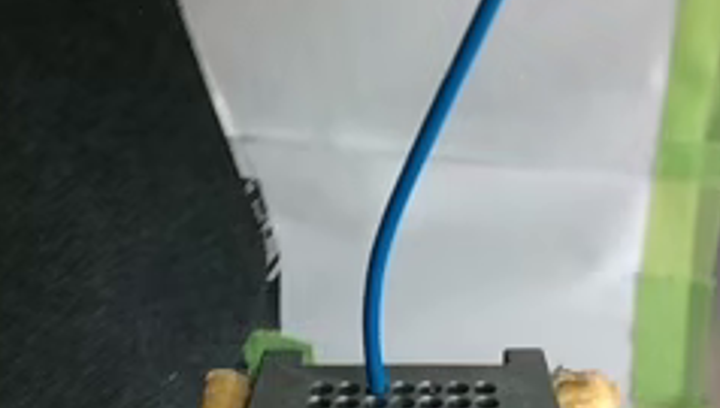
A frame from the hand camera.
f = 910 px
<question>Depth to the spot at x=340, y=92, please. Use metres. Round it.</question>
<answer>About 0.56 m from the camera.</answer>
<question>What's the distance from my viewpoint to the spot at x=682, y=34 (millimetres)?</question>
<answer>Close to 448 mm.</answer>
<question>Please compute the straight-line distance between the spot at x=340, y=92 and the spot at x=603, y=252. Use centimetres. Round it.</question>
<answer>It's about 19 cm.</answer>
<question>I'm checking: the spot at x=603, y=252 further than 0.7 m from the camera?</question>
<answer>no</answer>
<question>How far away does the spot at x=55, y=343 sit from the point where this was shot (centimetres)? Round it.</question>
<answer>About 49 cm.</answer>
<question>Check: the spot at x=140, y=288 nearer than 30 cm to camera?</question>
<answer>no</answer>
